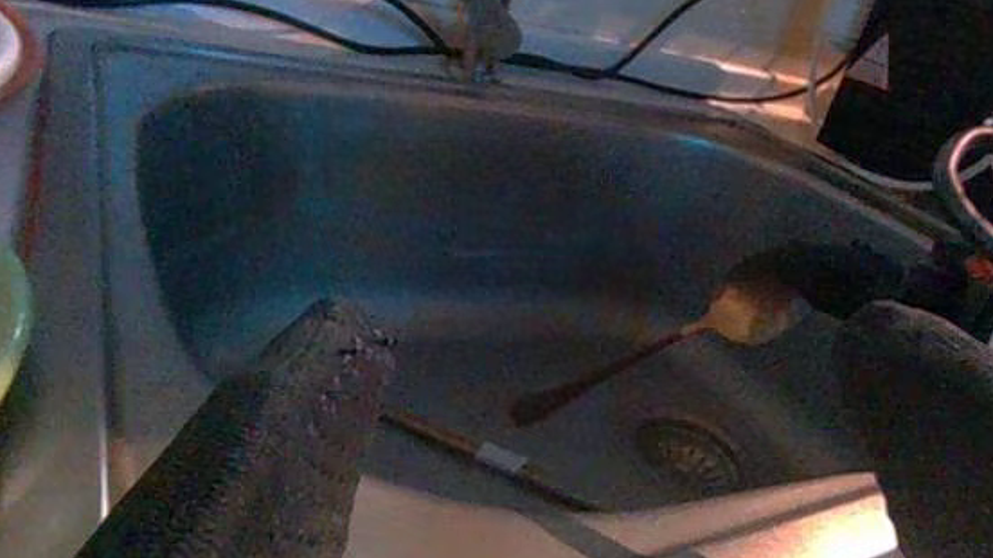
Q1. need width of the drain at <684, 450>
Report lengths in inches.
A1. Roughly 3.2 inches.

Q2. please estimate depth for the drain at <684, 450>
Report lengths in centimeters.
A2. Roughly 52.0 centimeters.

